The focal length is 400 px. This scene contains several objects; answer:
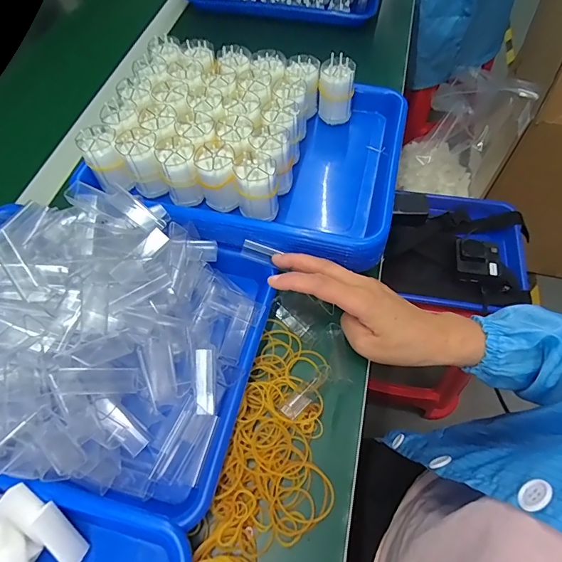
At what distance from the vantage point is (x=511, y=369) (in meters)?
0.332

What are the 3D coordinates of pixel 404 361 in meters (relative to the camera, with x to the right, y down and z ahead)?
(0.105, 0.068, 0.337)

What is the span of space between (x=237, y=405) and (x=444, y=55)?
126.1 cm

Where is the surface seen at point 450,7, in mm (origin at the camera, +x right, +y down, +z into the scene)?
(462, -744, 1082)

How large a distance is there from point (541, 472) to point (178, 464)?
0.252 m

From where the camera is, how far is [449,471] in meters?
0.325

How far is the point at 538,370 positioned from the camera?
33.0 cm

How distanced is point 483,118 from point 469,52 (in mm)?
299

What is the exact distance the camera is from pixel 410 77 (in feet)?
4.157

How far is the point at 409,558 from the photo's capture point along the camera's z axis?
0.325m

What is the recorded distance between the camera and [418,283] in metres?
0.698

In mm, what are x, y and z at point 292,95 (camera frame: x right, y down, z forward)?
(12, -197, 423)

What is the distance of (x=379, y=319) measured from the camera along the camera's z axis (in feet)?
1.078

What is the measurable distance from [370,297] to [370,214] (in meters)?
0.111

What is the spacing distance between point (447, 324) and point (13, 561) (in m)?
0.365

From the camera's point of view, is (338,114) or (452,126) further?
(452,126)

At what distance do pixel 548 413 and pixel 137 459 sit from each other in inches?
12.73

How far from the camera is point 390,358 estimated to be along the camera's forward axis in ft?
1.107

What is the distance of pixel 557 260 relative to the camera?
1200mm

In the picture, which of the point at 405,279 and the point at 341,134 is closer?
the point at 341,134

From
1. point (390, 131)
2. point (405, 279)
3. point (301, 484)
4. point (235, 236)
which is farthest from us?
point (405, 279)

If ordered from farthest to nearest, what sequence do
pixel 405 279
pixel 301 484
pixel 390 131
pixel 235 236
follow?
pixel 405 279 → pixel 390 131 → pixel 235 236 → pixel 301 484

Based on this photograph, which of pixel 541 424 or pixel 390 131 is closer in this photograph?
pixel 541 424
